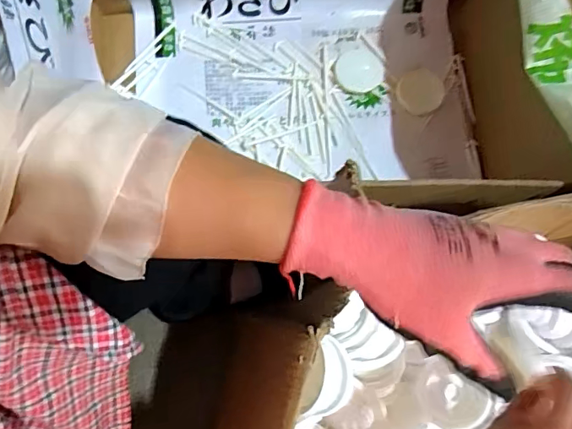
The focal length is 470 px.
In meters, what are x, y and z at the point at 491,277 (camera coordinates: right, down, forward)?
(0.098, 0.030, 0.230)

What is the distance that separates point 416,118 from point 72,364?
67.8 centimetres

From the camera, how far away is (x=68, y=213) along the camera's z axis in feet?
0.847

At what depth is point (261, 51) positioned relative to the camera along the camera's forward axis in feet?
2.810

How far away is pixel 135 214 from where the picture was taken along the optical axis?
10.02 inches

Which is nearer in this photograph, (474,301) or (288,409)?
(474,301)

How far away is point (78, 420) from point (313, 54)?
2.254 ft

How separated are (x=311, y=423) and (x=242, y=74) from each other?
1.977ft

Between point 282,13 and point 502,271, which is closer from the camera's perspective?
point 502,271

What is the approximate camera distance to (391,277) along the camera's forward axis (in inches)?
9.04

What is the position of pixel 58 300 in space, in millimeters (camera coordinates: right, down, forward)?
(-158, 60, 324)

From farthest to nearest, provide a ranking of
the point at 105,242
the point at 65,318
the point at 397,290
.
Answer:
the point at 65,318
the point at 105,242
the point at 397,290

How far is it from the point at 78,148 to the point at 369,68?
0.683 metres

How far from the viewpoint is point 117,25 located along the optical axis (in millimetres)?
869

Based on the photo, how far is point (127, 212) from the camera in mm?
255

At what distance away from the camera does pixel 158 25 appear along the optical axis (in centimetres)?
86.7

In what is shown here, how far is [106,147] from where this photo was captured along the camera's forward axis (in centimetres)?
24.8

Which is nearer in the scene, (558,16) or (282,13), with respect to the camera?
(558,16)

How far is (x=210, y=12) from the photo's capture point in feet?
2.782

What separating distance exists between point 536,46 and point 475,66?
284 millimetres

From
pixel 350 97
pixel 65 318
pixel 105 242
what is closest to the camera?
pixel 105 242

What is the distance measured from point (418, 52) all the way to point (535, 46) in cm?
33.6

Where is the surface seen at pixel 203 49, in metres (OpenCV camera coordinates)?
(-0.149, -0.296, 0.842)
